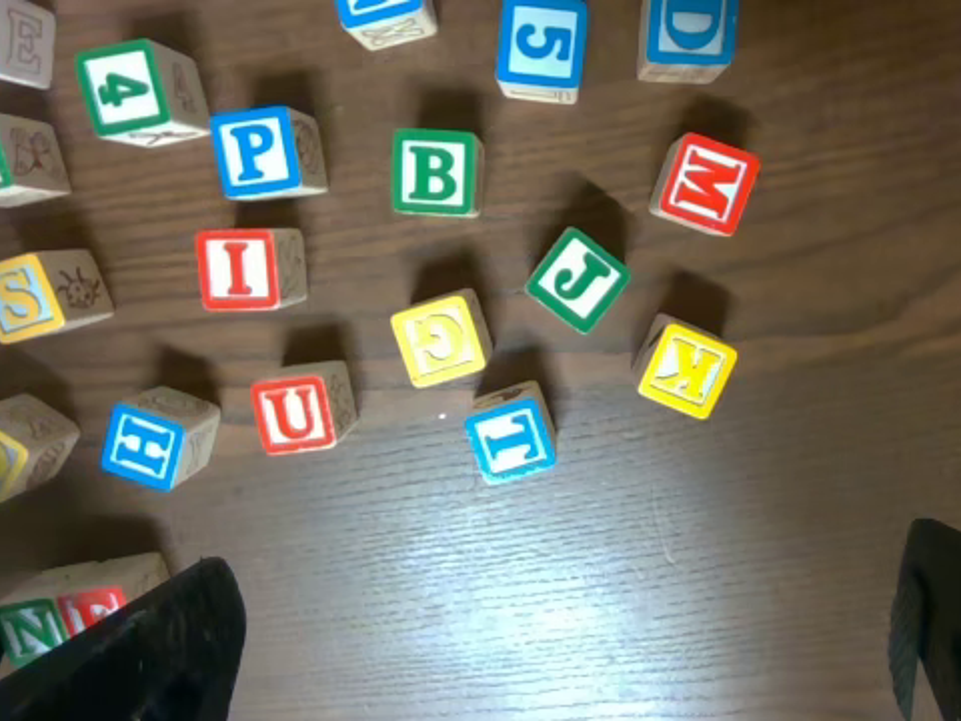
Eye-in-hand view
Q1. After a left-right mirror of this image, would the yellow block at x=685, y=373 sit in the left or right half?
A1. Left

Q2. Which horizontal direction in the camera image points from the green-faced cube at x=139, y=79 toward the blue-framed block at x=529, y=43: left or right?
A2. Right

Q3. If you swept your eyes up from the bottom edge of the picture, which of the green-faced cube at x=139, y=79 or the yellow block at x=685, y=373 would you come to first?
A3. The yellow block

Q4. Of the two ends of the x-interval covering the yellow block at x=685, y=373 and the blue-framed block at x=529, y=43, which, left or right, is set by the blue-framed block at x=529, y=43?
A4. Left

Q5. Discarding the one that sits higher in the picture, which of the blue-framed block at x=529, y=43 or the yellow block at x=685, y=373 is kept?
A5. The yellow block

